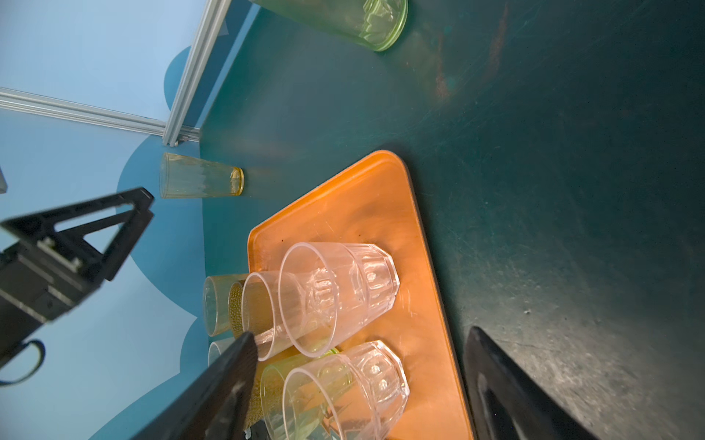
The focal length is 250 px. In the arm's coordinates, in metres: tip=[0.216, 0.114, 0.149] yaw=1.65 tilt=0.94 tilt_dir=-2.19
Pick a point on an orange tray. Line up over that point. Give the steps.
Orange tray: pixel (361, 208)
Spot straight below the gripper: (483, 281)
Gap right in the image ≈ -0.127 m
Gap up in the image ≈ 0.058 m
Image right, in the arm's axes = (cos(yaw), sin(yaw)) = (cos(1.65), sin(1.65)) = (-0.079, 0.997)
Image up, in the arm's axes = (-sin(yaw), cos(yaw)) = (-0.997, -0.079)
Move = gap right × image right + gap up × image up = -0.127 × (-0.079, 0.997) + 0.058 × (-0.997, -0.079) = (-0.048, -0.131) m
Target = tip + move = (0.216, 0.114) + (-0.048, -0.131) = (0.168, -0.017) m
Length of the move = √((-0.048)² + (-0.131)²) = 0.140 m
Already lined up (within 0.02 m)? 0.140 ≥ 0.02, so no
